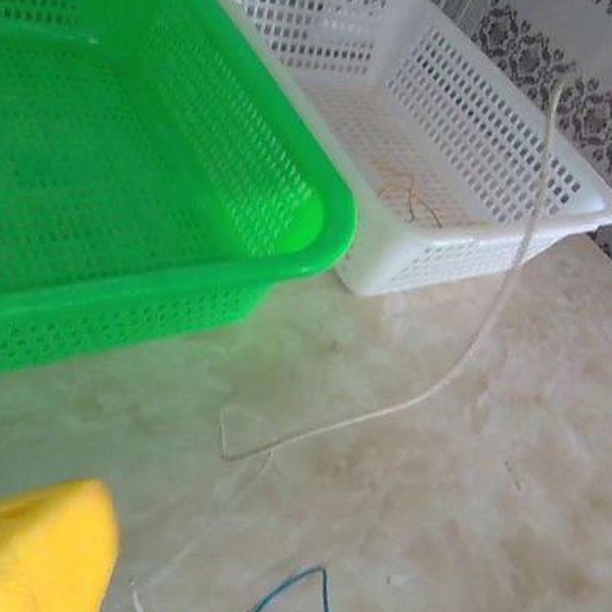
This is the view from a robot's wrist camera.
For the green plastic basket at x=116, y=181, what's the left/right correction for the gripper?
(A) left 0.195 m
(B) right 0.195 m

(A)

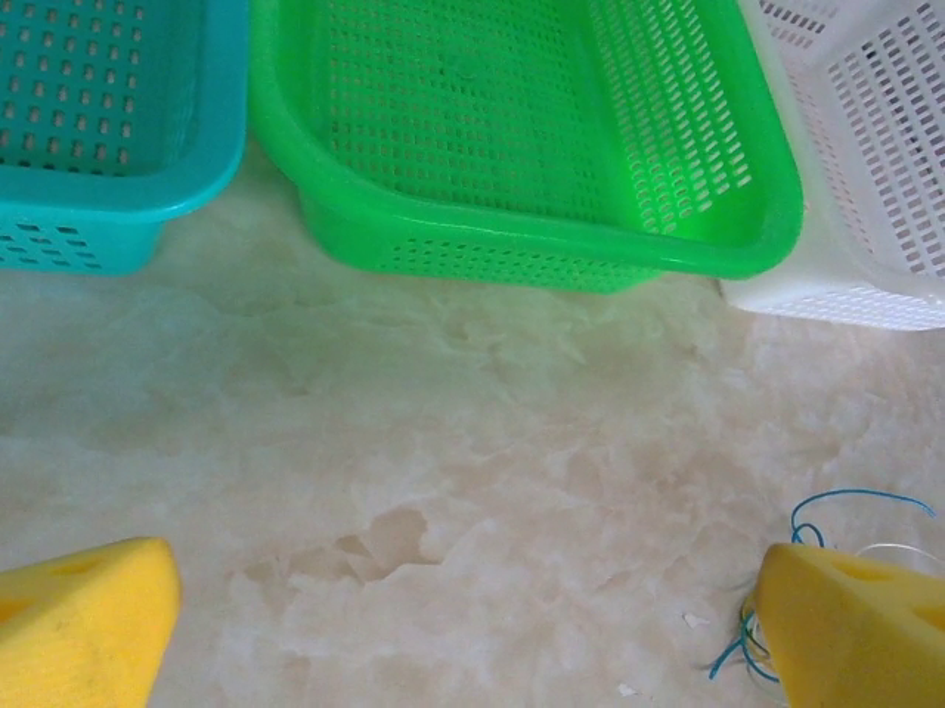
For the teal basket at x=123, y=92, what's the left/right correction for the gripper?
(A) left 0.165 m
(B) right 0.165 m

(A)

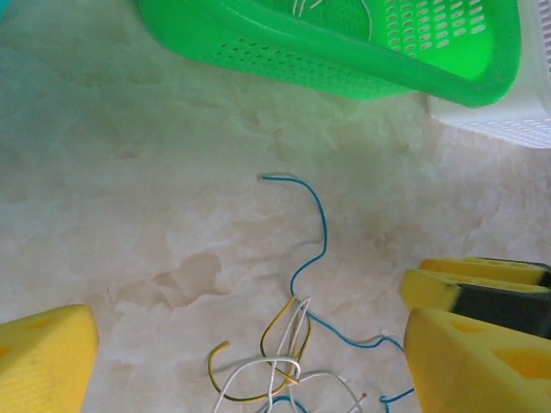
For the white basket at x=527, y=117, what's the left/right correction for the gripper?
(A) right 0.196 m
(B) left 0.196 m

(A)

